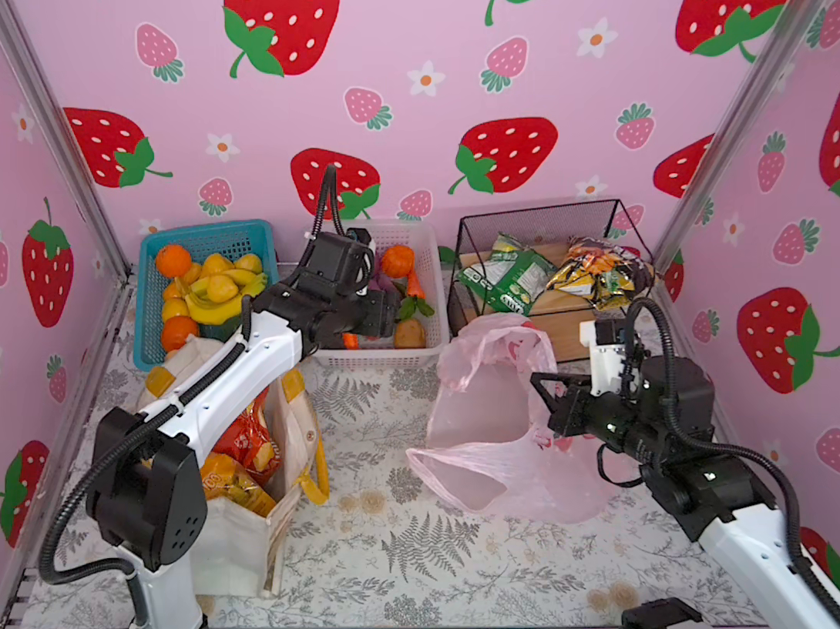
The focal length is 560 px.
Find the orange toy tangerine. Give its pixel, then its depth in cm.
(174, 261), 114.9 cm
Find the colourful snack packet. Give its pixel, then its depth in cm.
(608, 275), 92.4 cm
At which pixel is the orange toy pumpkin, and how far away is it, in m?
(398, 261), 1.170 m
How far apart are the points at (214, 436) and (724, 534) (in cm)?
47.4
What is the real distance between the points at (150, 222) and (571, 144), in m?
0.86
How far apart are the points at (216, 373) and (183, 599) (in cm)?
27.0
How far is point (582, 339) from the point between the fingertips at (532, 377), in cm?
10.3
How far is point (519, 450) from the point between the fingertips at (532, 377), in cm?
10.5
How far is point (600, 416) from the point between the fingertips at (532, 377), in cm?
12.5
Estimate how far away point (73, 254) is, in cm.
108.9
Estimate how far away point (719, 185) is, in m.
1.08
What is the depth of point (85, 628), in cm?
79.2
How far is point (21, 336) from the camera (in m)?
0.95
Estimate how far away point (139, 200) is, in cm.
113.5
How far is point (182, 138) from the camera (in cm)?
104.8
